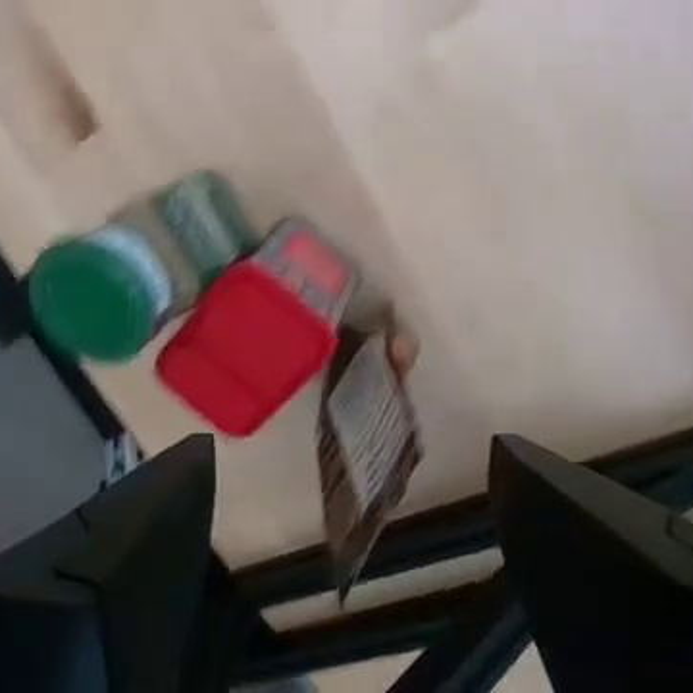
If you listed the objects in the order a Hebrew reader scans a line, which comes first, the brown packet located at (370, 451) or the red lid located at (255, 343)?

the brown packet

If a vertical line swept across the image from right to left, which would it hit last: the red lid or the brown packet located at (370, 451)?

the red lid

